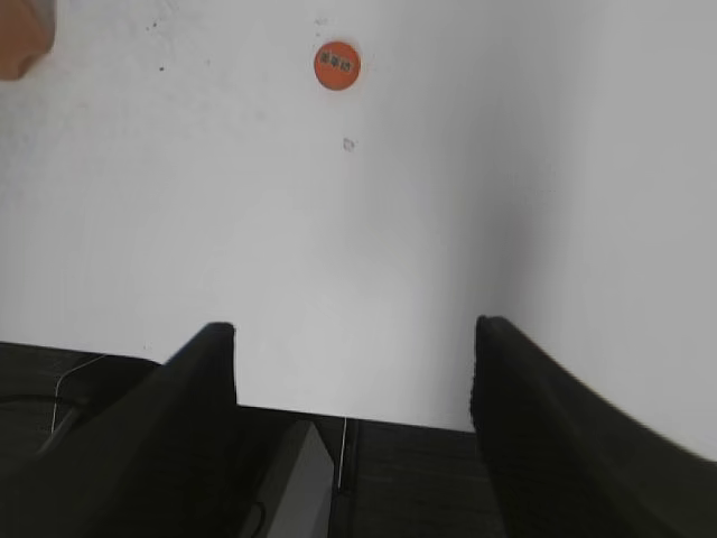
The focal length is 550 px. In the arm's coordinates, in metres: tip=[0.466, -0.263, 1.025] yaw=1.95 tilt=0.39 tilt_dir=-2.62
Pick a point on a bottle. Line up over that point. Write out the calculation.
Bottle: pixel (26, 19)
Going straight down, the gripper lands at: (370, 273)
Error right in the image: about -0.213 m
Error up in the image: about 0.159 m
Image right, in the arm's axes = (cos(yaw), sin(yaw)) = (cos(1.95), sin(1.95)) = (-0.370, 0.929)
Image up, in the arm's axes = (-sin(yaw), cos(yaw)) = (-0.929, -0.370)
Move = error right * image right + error up * image up = -0.213 * (-0.370, 0.929) + 0.159 * (-0.929, -0.370) = (-0.069, -0.257) m
Target = tip + move = (0.466, -0.263) + (-0.069, -0.257) = (0.397, -0.520) m
Distance to move = sqrt((-0.069)^2 + (-0.257)^2) = 0.266 m
Lined up before moving (within 0.02 m)? 0.266 >= 0.02, so no
